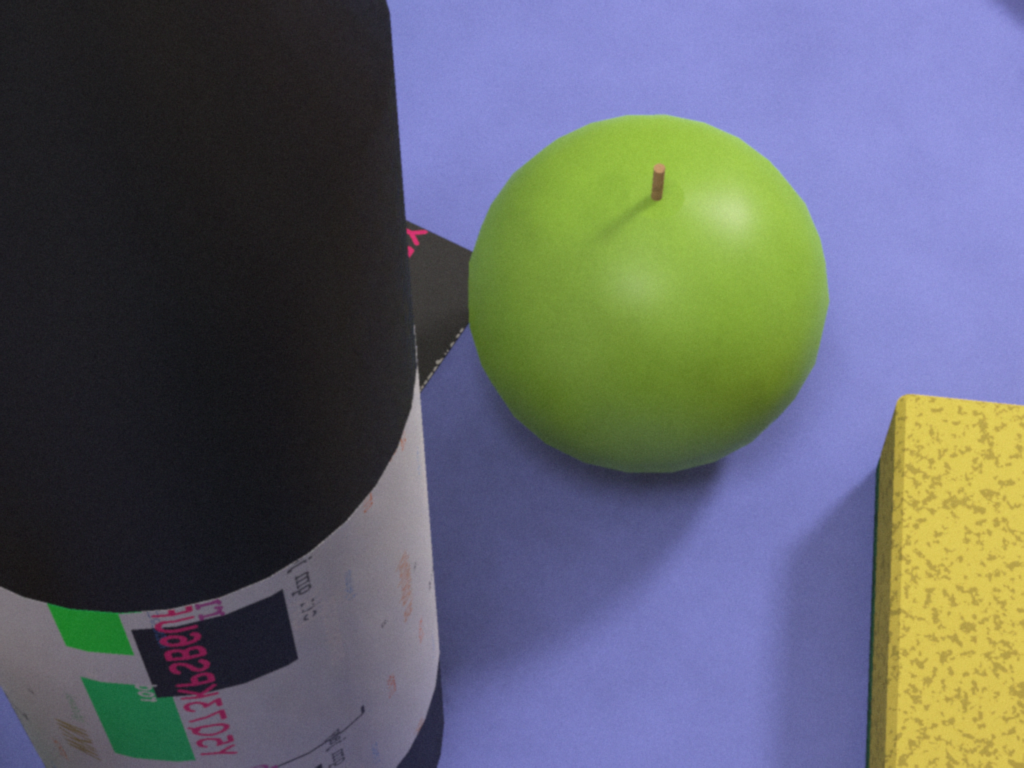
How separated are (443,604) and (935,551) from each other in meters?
0.114

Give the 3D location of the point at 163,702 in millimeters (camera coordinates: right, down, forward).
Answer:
(-58, 53, 345)

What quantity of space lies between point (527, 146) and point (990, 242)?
0.124 m

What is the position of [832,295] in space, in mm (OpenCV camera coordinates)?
(82, -23, 530)

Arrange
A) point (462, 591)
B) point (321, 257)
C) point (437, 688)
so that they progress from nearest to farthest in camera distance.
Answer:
point (321, 257)
point (437, 688)
point (462, 591)

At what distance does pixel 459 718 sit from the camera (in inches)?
18.53

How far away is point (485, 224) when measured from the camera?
47.4cm

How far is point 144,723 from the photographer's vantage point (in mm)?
353

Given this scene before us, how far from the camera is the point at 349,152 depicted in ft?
0.853

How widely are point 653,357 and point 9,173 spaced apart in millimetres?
227

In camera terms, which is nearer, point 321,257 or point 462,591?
point 321,257

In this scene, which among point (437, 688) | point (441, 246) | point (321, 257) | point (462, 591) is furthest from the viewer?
point (441, 246)

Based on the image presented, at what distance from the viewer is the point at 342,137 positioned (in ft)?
0.849

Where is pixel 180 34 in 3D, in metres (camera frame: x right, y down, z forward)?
(-0.038, -0.040, 0.237)

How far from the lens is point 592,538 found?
49.4 centimetres

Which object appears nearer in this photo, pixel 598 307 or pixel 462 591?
pixel 598 307

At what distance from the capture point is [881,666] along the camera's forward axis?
17.85 inches

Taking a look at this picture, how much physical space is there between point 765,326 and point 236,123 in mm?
224

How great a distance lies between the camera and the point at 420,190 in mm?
547

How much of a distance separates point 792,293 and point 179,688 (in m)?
0.177

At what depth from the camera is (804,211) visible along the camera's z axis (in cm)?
47.1

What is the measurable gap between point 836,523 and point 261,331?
0.260m

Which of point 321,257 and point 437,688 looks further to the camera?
point 437,688
